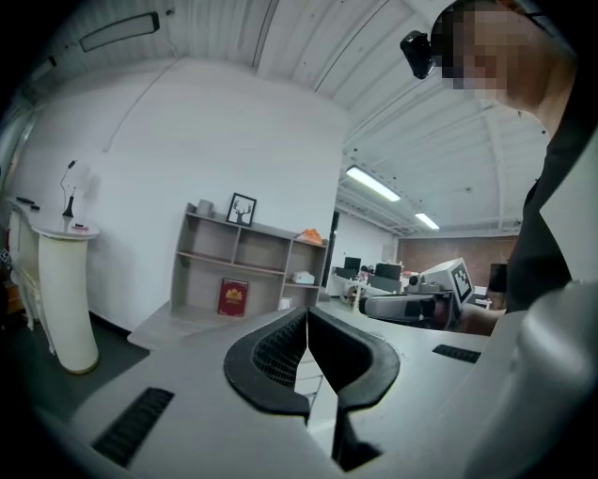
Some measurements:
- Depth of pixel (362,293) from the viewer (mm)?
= 3022
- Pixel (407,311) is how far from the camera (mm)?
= 145
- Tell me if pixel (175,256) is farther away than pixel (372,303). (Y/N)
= Y
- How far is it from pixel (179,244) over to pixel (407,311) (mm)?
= 920
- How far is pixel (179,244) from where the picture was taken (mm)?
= 633
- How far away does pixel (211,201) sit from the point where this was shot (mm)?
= 800
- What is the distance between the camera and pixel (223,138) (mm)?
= 821
